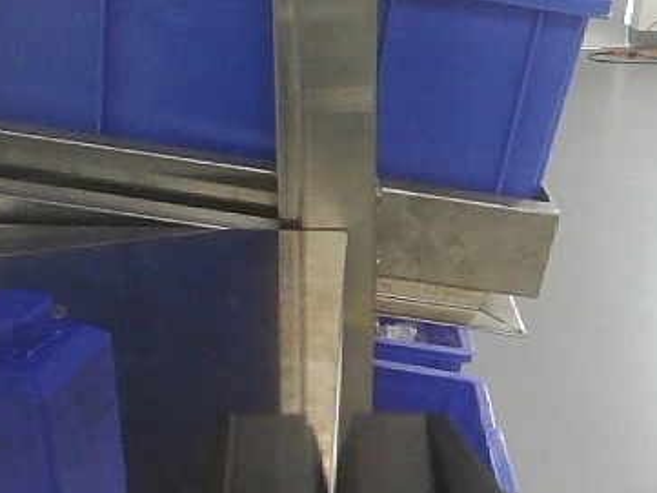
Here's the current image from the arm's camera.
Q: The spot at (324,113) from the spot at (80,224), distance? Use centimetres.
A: 17.9
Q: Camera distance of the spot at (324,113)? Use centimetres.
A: 54.0
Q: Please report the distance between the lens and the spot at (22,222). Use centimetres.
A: 58.4
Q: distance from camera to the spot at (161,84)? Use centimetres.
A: 61.0
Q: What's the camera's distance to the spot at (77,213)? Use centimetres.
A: 58.6
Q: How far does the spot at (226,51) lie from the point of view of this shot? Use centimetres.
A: 59.7
